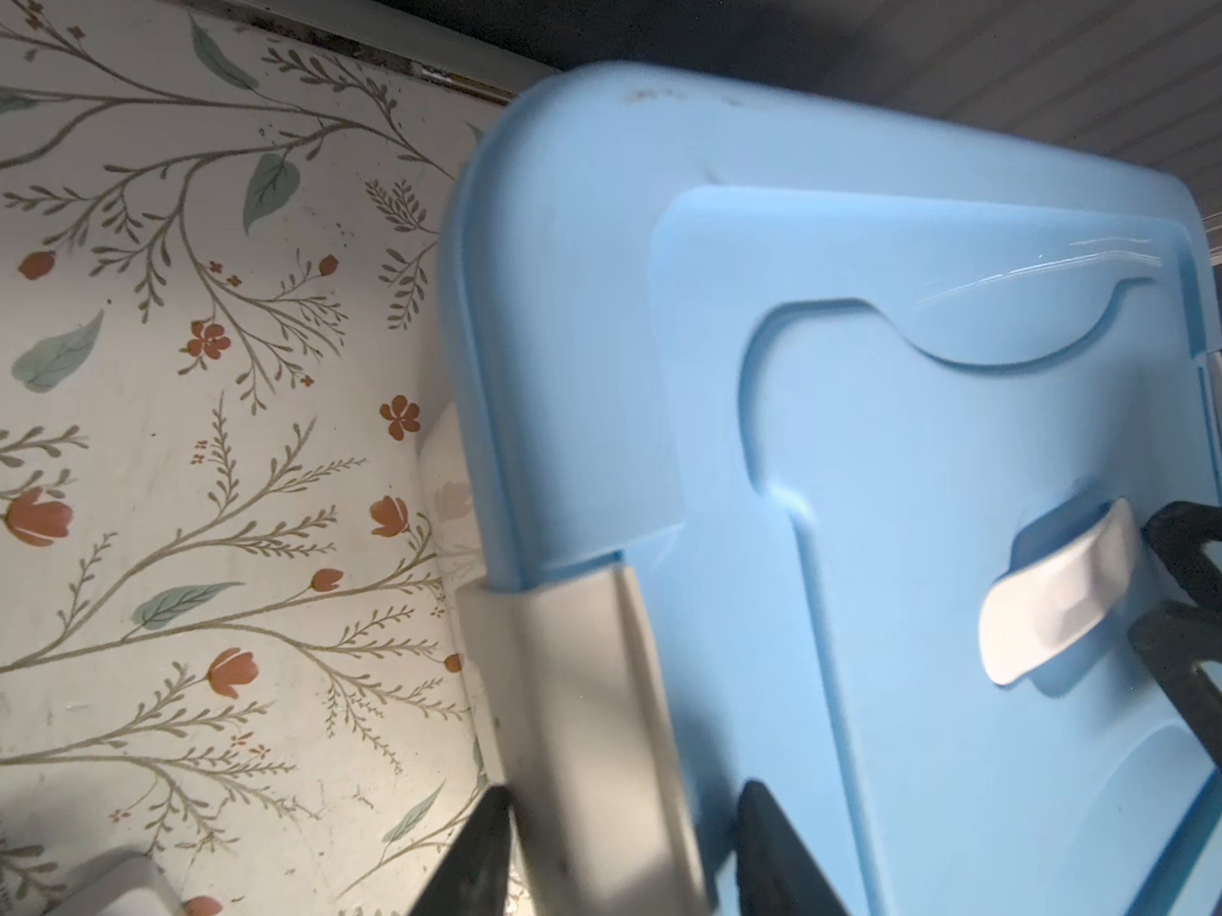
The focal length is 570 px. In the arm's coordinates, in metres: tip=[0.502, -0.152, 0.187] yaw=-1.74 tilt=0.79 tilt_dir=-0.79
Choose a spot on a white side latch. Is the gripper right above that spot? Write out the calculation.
White side latch: at (582, 687)
Spot straight below the gripper: (618, 821)
Gap right in the image ≈ -0.014 m
Gap up in the image ≈ 0.024 m
Image right, in the arm's axes = (cos(yaw), sin(yaw)) = (cos(-1.74), sin(-1.74)) = (-0.168, -0.986)
Image up, in the arm's axes = (-sin(yaw), cos(yaw)) = (0.986, -0.168)
Move = gap right · image right + gap up · image up = -0.014 · (-0.168, -0.986) + 0.024 · (0.986, -0.168) = (0.026, 0.010) m
Goal = tip + move = (0.502, -0.152) + (0.026, 0.010) = (0.528, -0.142) m
Distance to move = √(0.026² + 0.010²) = 0.028 m
Lined up (within 0.02 m)? 0.028 ≥ 0.02, so no
